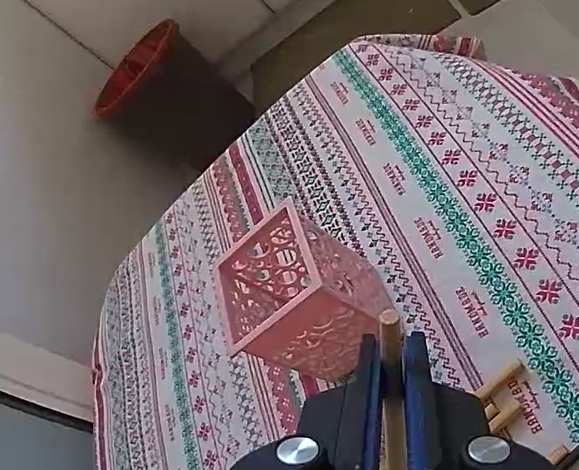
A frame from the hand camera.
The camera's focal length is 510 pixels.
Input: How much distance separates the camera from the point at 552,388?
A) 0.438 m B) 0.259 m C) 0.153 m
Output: B)
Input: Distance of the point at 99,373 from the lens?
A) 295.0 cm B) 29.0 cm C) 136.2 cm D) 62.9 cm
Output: D)
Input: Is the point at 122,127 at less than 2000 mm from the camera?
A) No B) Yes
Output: B)
